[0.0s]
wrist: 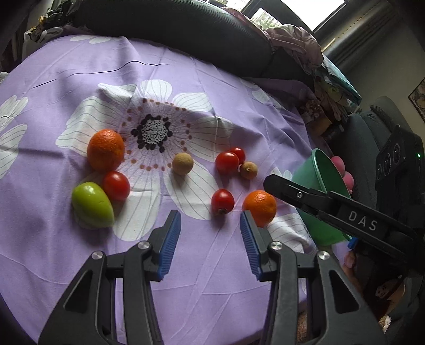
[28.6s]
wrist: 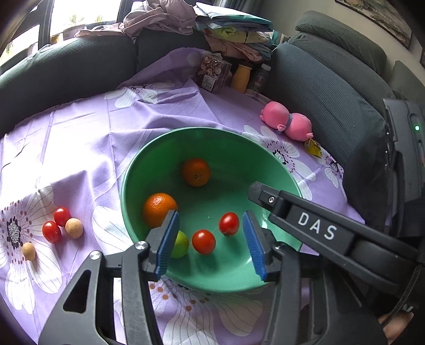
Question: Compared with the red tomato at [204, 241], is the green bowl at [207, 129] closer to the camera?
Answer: no

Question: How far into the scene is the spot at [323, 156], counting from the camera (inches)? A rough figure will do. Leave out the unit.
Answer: 20

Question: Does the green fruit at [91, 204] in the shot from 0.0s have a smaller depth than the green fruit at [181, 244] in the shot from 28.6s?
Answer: yes

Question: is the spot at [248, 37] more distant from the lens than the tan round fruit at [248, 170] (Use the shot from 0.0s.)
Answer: yes

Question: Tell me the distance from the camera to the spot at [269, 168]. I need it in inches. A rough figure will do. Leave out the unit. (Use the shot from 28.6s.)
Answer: 9

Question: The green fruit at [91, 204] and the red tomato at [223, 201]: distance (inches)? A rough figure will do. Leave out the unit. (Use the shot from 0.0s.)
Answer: 5

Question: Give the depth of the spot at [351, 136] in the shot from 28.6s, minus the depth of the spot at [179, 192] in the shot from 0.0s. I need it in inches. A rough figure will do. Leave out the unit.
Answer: 9

